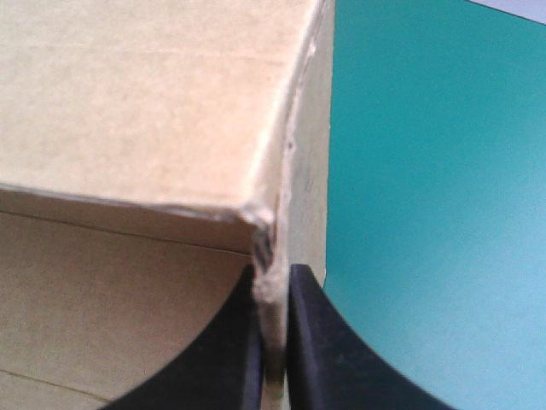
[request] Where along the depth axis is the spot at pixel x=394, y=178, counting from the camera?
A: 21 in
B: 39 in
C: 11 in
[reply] C
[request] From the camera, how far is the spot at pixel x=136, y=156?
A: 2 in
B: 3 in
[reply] B
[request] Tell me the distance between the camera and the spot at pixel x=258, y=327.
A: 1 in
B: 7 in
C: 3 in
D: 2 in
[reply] C
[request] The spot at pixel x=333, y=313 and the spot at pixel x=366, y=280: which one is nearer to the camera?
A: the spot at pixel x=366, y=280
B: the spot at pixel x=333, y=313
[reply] B
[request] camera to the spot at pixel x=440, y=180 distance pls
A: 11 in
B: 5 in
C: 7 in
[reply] A
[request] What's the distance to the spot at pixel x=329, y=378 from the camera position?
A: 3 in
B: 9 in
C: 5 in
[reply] A
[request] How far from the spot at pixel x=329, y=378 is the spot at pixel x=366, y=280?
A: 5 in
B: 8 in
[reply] B
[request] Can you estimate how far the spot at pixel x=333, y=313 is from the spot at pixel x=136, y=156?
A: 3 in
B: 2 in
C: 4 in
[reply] B
